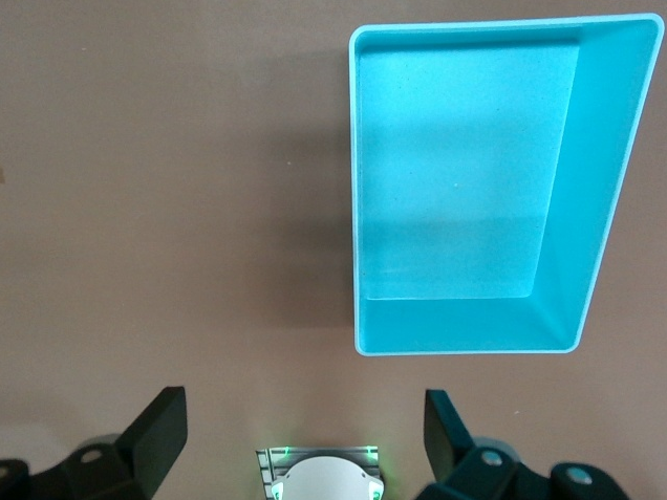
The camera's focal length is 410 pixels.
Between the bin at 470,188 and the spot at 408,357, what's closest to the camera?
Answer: bin at 470,188
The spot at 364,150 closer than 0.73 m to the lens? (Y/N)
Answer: Y
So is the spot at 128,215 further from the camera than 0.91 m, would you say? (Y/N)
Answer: N
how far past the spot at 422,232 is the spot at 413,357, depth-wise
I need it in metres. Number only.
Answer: 0.078
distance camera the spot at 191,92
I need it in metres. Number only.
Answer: 0.430
